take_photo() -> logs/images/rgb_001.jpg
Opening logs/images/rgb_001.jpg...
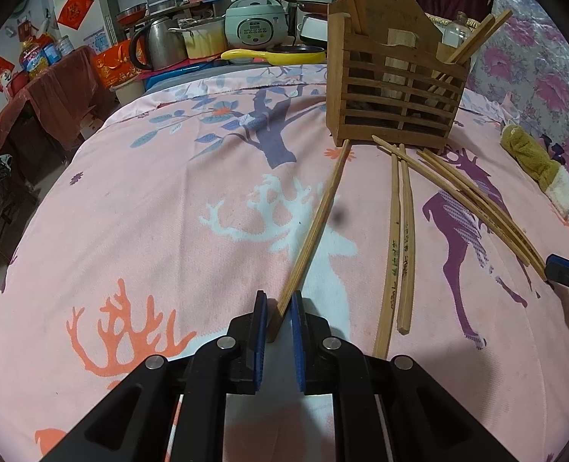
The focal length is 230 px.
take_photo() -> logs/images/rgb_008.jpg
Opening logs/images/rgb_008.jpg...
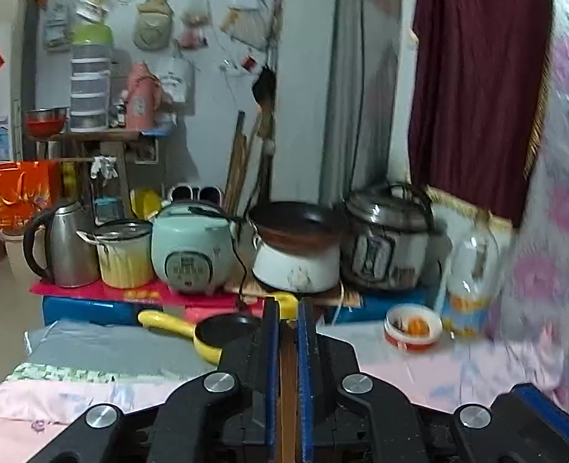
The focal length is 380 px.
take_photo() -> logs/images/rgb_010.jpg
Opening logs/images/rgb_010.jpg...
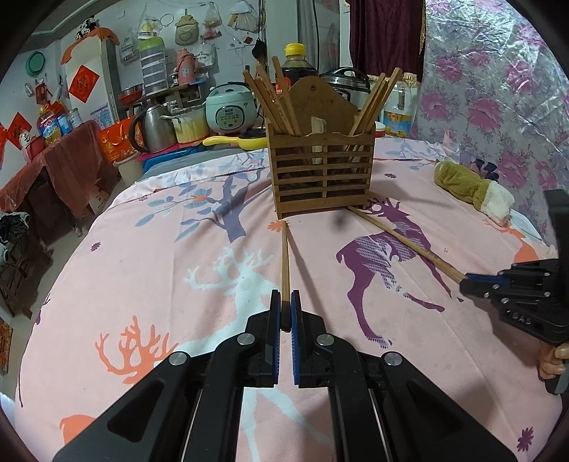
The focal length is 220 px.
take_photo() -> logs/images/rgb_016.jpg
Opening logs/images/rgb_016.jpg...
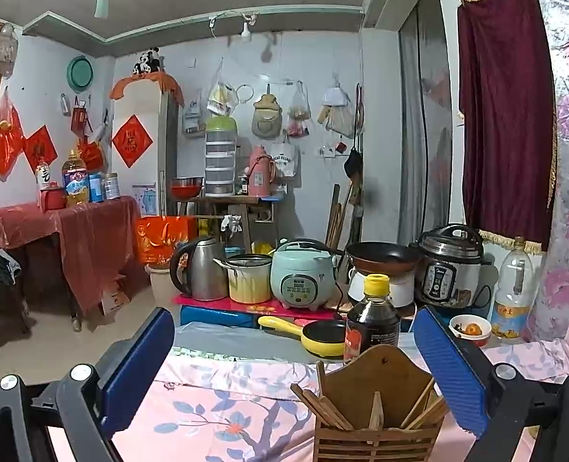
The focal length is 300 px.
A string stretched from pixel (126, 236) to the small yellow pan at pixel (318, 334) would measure 66.4 inches.
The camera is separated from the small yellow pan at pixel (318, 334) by 27.8 inches.
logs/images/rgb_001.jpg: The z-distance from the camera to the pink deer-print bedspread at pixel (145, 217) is 6.5 inches.
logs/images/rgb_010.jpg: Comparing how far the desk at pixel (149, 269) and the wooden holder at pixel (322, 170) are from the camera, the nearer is the desk.
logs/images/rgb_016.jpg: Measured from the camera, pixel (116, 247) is 69.9 inches away.
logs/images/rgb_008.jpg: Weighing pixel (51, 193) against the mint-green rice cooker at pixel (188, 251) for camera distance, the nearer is the mint-green rice cooker at pixel (188, 251).
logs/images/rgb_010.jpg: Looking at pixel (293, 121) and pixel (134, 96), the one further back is pixel (134, 96).
